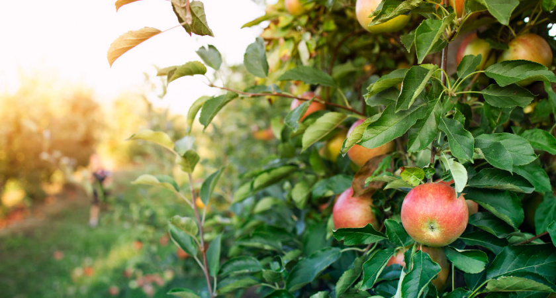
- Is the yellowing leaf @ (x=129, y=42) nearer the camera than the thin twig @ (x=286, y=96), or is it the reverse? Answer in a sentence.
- The yellowing leaf is closer to the camera.
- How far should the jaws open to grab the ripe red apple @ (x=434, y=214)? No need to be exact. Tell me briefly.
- Close to 7 cm.
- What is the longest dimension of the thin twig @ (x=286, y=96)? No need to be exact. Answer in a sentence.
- I'd guess 23 cm.
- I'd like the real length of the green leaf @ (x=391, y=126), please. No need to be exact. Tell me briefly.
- Somewhere around 8 cm.
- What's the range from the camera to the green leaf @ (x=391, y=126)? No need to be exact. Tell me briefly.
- 42 cm from the camera.
